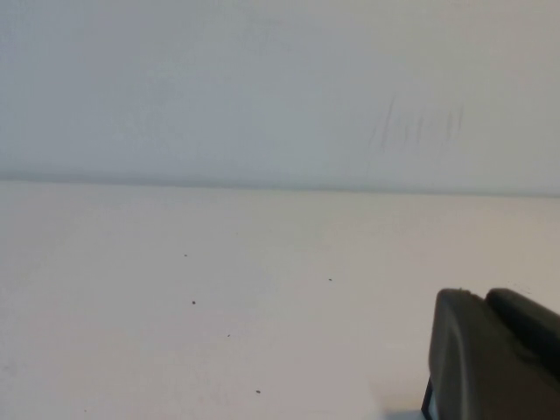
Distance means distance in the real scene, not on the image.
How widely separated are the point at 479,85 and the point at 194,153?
36.7 cm

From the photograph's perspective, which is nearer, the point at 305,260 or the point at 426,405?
the point at 426,405

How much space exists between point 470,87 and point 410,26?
4.54 inches

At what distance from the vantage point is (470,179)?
2.422ft

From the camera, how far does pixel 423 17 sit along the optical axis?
0.61 m

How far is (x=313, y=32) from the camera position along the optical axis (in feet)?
1.98

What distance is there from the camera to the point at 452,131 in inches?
27.37

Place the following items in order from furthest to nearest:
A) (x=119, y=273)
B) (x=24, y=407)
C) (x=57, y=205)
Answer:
(x=57, y=205)
(x=119, y=273)
(x=24, y=407)

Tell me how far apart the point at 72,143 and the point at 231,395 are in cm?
40.7

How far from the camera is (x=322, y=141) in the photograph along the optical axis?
2.223 ft

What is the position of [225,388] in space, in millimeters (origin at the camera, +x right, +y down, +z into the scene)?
(-35, 118, 367)

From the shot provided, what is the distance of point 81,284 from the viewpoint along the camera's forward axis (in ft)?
1.50

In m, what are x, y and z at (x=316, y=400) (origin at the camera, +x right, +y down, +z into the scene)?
(0.027, 0.125, 0.363)

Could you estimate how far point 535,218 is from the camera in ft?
2.29

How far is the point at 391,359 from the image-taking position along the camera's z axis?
40.8 centimetres

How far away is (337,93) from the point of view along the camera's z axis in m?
0.65

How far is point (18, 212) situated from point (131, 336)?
264 mm

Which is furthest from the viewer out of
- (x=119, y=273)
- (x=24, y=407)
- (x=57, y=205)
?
(x=57, y=205)

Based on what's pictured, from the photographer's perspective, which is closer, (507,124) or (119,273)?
(119,273)

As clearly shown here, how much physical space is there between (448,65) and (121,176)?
42.6 cm

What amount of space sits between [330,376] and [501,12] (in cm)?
48.0

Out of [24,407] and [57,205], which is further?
[57,205]

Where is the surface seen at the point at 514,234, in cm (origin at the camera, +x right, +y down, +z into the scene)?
(28.8, 2.1, 64.7)
